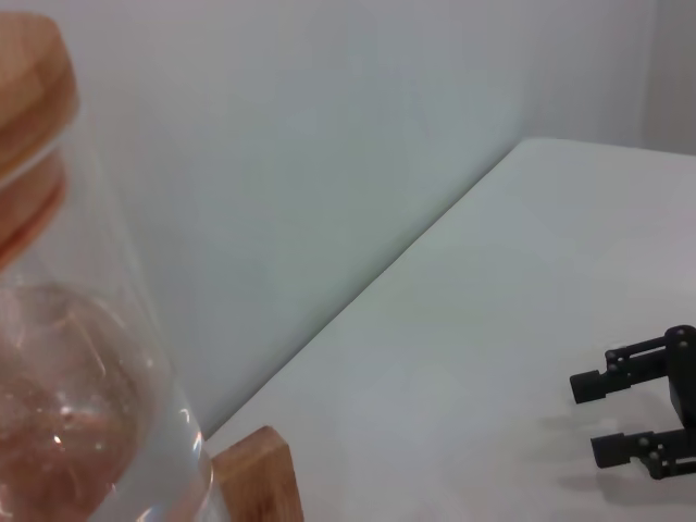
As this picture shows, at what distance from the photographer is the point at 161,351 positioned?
428 millimetres

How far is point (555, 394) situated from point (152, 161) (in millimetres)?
314

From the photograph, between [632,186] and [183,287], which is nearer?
[183,287]

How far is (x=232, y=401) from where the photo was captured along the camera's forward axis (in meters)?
0.502

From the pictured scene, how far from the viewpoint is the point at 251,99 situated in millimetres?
433

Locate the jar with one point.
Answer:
(75, 413)

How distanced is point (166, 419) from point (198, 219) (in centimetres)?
13.3

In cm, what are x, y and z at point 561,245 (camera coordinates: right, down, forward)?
(20.7, -1.9, 62.5)

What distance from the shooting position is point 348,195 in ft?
1.813

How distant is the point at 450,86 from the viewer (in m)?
0.638

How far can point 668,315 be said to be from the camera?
0.528 m

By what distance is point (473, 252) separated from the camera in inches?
24.84

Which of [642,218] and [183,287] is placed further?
[642,218]

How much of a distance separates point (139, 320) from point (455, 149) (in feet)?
1.299

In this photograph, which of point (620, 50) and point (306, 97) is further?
point (620, 50)

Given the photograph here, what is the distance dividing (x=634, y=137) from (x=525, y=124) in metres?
0.437

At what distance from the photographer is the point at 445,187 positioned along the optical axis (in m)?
0.689

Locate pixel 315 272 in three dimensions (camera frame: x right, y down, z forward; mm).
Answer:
(-21, 6, 545)
